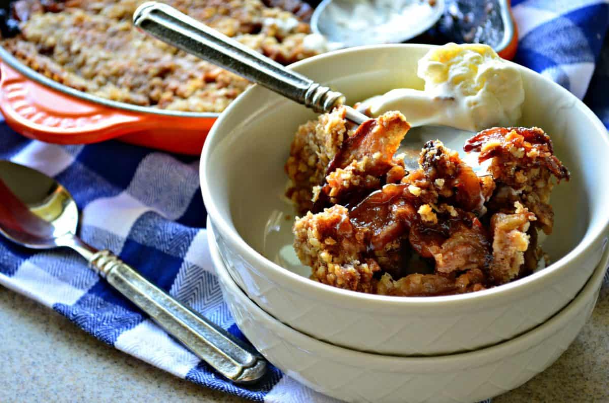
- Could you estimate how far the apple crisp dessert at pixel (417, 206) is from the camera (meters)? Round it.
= 0.38
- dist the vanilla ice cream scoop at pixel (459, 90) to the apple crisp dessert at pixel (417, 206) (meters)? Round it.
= 0.07
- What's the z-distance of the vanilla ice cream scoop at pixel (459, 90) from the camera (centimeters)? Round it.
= 42
